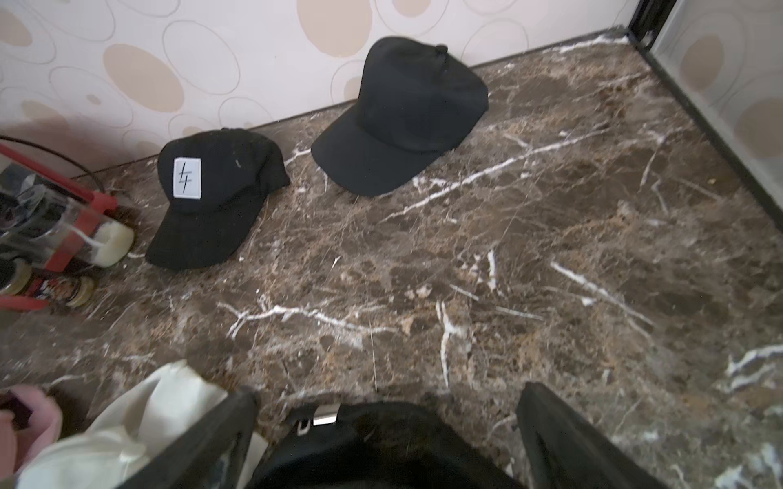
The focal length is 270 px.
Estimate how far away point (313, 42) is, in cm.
41.6
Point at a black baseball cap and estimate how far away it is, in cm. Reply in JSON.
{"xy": [422, 102], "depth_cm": 30.8}
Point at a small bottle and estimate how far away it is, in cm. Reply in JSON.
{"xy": [66, 289], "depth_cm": 37.1}
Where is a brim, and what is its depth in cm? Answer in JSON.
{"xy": [365, 165], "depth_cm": 35.1}
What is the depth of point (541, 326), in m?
0.241
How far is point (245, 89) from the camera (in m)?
0.473
